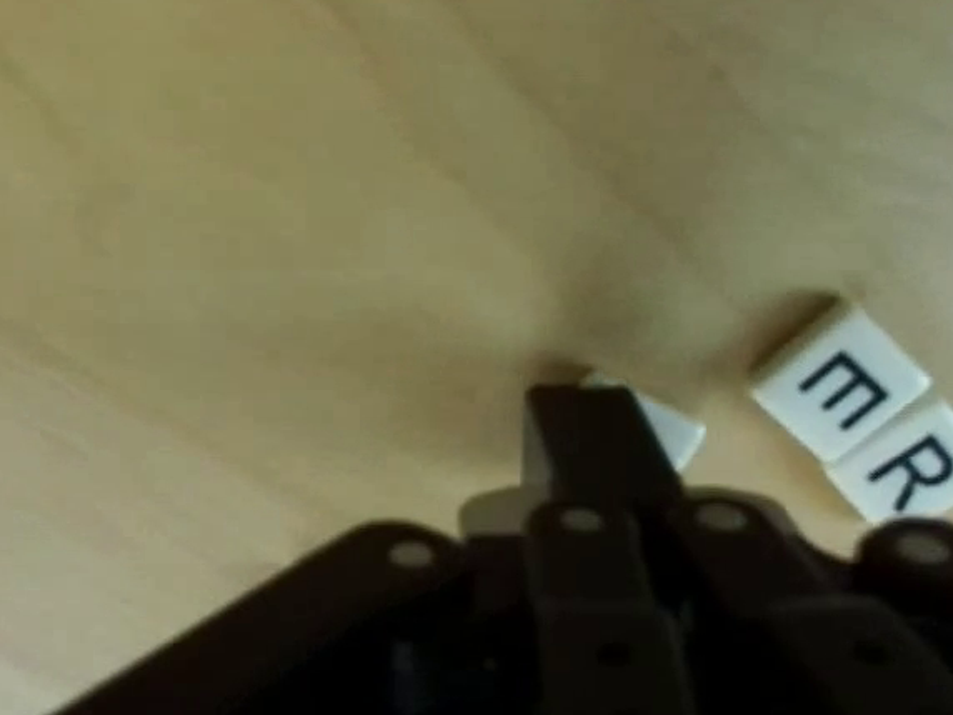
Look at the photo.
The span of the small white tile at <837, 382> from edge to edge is 1.9 cm.
